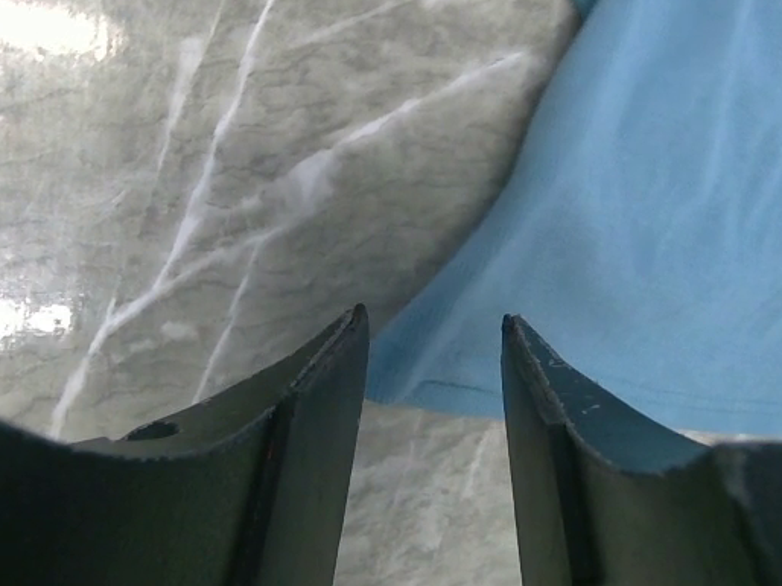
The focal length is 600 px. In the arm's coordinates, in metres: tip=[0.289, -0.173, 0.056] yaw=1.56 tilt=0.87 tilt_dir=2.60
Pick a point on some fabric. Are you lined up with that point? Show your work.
Fabric: at (714, 227)
Where the gripper would land if lowered vertically: (367, 291)
Gap right in the image: about 0.134 m
Gap up in the image: about 0.016 m
Image right, in the arm's axes = (cos(yaw), sin(yaw)) = (cos(1.56), sin(1.56)) = (0.011, 1.000)
Image up, in the arm's axes = (-sin(yaw), cos(yaw)) = (-1.000, 0.011)
Move = gap right * image right + gap up * image up = 0.134 * (0.011, 1.000) + 0.016 * (-1.000, 0.011) = (-0.015, 0.134) m
Target = tip + move = (0.289, -0.173) + (-0.015, 0.134) = (0.274, -0.039) m
Length of the move = sqrt((-0.015)^2 + 0.134^2) = 0.135 m
Lined up (within 0.02 m)? 0.135 >= 0.02, so no
